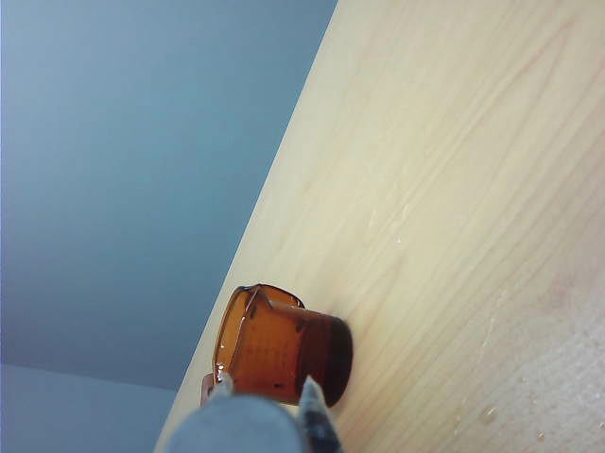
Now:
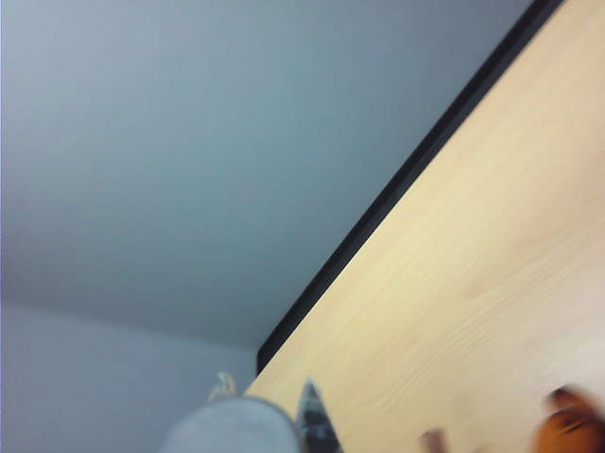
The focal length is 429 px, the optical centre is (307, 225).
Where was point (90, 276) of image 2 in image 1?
[54, 331]
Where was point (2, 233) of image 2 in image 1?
out of view
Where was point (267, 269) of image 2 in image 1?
hidden
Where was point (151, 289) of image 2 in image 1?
[118, 343]
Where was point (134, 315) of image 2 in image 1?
[102, 373]
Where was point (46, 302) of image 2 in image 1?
[12, 361]
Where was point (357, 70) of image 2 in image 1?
hidden
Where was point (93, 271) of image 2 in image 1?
[56, 326]
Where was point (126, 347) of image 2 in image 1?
[93, 407]
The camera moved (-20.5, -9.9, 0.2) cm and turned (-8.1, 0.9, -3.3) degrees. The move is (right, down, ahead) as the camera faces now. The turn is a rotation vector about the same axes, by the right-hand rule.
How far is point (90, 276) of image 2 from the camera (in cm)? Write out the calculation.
Same point in image 1: (54, 331)
Lens distortion: small
Without the rotation = (54, 331) rotated by (8.1, -0.9, 3.3) degrees = (47, 255)
Parallax in x = 47 - 90 = -43 px
Pixels from centre = 47 - 307 = -260 px
Depth = (focal length · move right - pixels from centre · move ahead) / parallax = (429 · (-20.5) - (-260) · 0.2) / (-43) = (-8794.5 - (-52)) / (-43) = -8742.5 / (-43) = 203.3 cm
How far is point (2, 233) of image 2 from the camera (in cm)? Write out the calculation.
Same point in image 1: out of view, so can't triangulate
Depth by eye ≈ 181.5 cm
